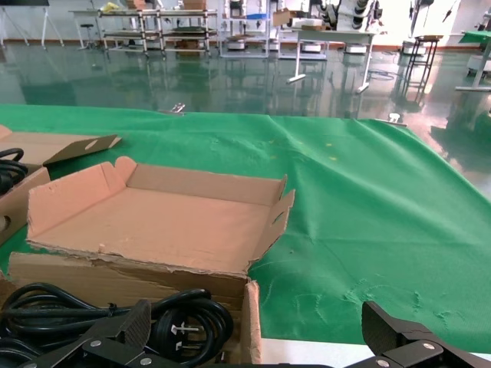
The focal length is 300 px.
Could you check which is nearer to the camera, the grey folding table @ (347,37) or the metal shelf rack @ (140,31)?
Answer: Going with the grey folding table.
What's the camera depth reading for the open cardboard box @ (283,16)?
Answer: Estimated at 122.5 inches.
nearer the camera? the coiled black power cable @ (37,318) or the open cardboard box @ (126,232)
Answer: The coiled black power cable is nearer the lens.
